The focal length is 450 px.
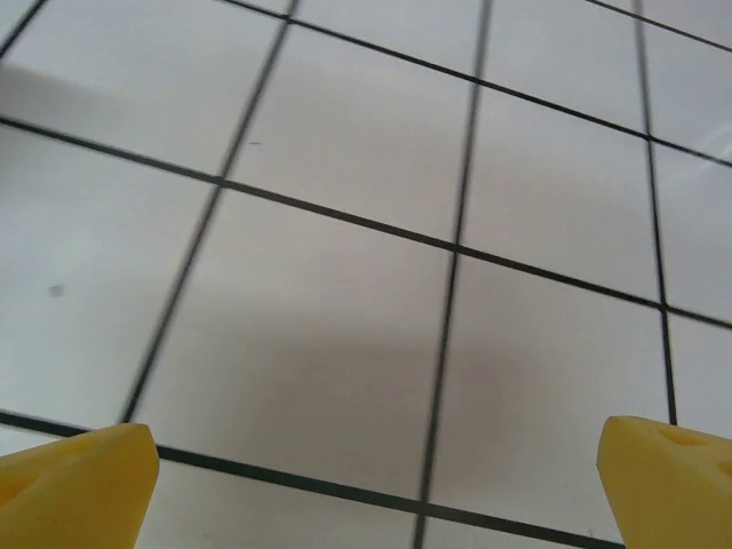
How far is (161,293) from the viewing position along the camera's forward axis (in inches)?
6.24

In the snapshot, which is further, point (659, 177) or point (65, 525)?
point (659, 177)

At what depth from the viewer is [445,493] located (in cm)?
15.3

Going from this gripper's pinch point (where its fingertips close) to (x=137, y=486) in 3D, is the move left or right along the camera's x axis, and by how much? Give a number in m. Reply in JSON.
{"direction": "left", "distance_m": 0.047}

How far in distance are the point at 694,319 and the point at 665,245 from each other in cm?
3.7

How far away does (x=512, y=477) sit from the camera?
160 mm

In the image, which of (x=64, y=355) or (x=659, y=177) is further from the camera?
(x=659, y=177)

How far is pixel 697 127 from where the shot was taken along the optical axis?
25.6cm

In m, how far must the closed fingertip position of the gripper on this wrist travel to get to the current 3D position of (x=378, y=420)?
0.066

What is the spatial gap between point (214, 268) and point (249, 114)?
0.073 m

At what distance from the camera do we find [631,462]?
0.270 ft

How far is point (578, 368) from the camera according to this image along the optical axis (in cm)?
18.1

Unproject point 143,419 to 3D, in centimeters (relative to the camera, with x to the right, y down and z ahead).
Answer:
(-7.1, 4.5, 14.4)

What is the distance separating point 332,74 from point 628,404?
194mm

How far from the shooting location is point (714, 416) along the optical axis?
0.186 metres

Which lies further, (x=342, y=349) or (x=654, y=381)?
(x=654, y=381)

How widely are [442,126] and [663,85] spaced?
154mm

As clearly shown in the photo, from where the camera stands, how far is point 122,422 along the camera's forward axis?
14.1 cm

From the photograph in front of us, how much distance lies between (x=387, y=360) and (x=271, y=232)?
0.066 metres

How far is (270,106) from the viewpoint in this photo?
199mm

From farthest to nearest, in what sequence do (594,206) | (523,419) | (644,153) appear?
(644,153)
(594,206)
(523,419)

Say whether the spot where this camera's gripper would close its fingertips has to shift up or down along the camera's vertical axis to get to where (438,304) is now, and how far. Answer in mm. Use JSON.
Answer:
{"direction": "up", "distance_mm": 24}

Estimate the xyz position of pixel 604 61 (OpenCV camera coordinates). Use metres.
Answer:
(0.139, -0.127, 0.261)

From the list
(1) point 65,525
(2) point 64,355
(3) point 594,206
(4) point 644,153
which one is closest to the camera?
(1) point 65,525

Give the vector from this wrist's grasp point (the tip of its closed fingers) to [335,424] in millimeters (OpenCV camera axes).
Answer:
(-12, 15, 61)

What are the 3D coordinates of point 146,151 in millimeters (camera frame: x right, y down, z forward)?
(-87, -51, 178)

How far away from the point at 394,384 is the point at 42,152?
0.158 metres
